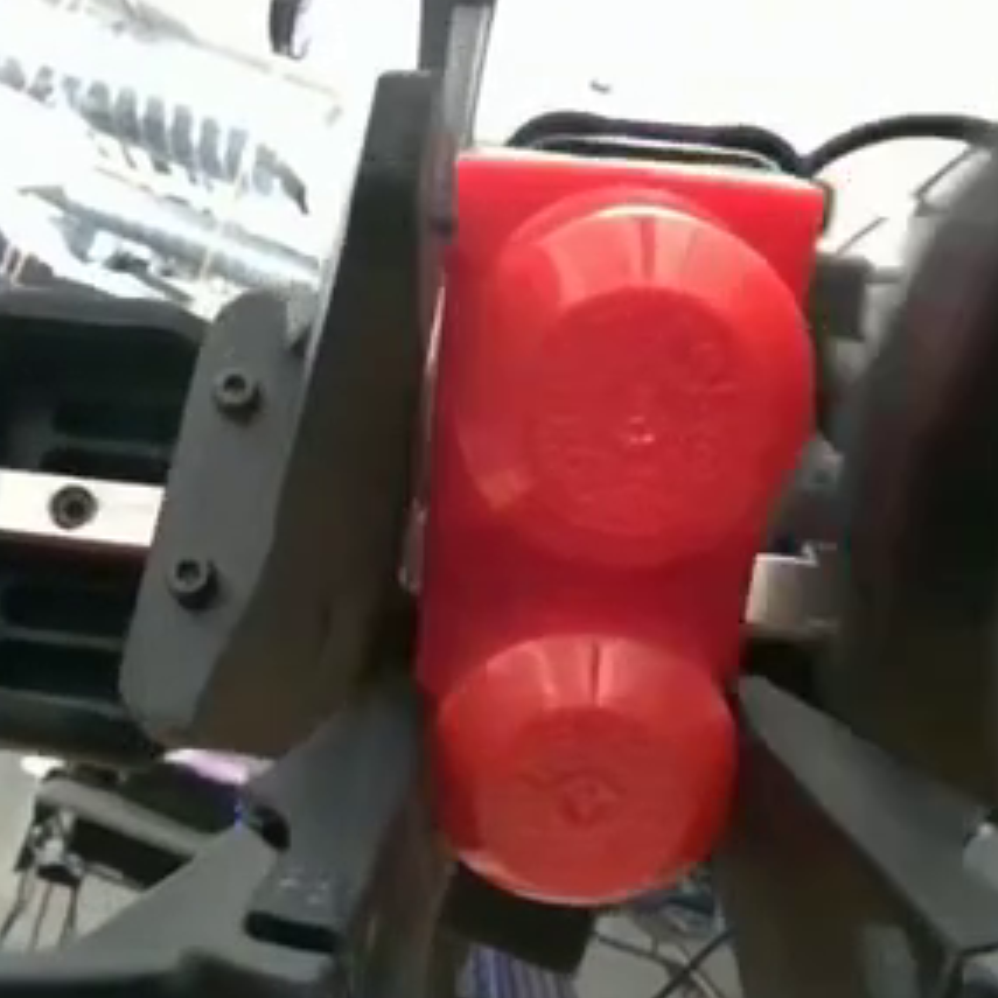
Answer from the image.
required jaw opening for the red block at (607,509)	1 inch
